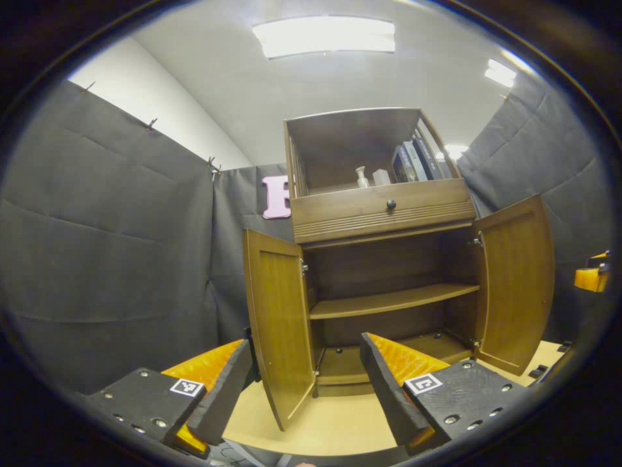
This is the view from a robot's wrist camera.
Hey, which is nearer the camera, pixel <293, 366> or pixel <424, 134>? Answer: pixel <293, 366>
Which is at less depth: pixel <206, 298> or pixel <213, 146>? Answer: pixel <206, 298>
What depth does the camera see pixel <360, 214> at (centimetres)? Just the number. Answer: 59.3
Between pixel <238, 140> and pixel <175, 192>, which is further from where the shot was taken? Answer: pixel <238, 140>
In the actual world, pixel <238, 140> is how far from pixel <360, 214> (centimetres)? Just the number. Answer: 307.8
